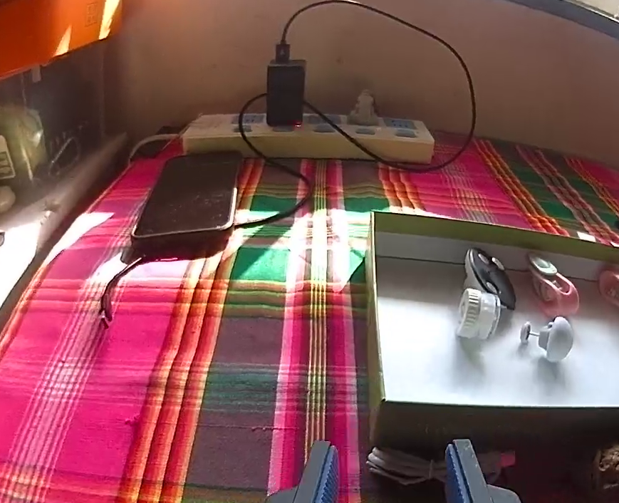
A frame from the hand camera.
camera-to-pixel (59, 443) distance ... 17.7 cm
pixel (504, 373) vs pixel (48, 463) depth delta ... 4.5 cm
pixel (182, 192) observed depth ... 35.1 cm
